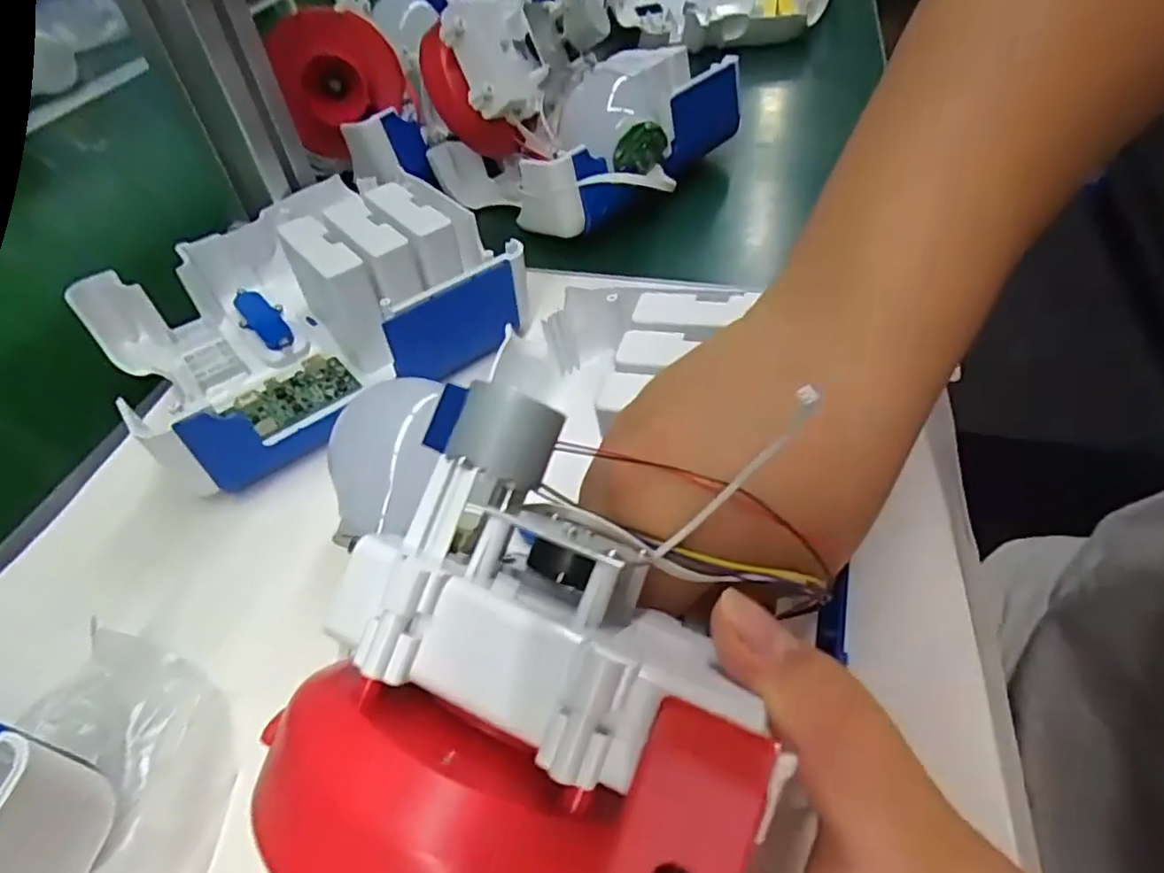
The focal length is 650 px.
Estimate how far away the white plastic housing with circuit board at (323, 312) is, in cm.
31.8
